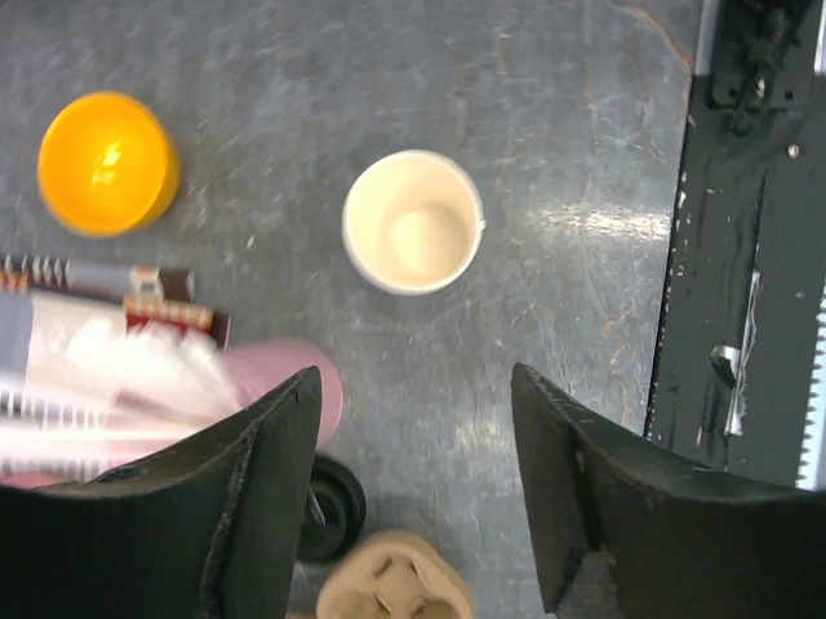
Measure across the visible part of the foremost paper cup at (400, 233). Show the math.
True span ≈ 9.0 cm
Edge pixels: (361, 273), (463, 171)
Span in pixels = √((463 − 361)² + (273 − 171)²) = 144 px
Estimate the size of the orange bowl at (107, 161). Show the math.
True span ≈ 11.5 cm
Edge pixels: (82, 97), (127, 230)
Span in pixels = √((127 − 82)² + (230 − 97)²) = 140 px
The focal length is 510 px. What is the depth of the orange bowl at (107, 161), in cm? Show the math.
Depth = focal length × true span ÷ span in pixels = 510 × 11.5 ÷ 140 = 41.9 cm
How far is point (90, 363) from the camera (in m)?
0.247
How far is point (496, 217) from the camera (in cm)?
41.9
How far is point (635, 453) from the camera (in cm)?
8.5
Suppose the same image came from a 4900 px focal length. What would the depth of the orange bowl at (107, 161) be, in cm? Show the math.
Depth = focal length × true span ÷ span in pixels = 4900 × 11.5 ÷ 140 = 402.5 cm
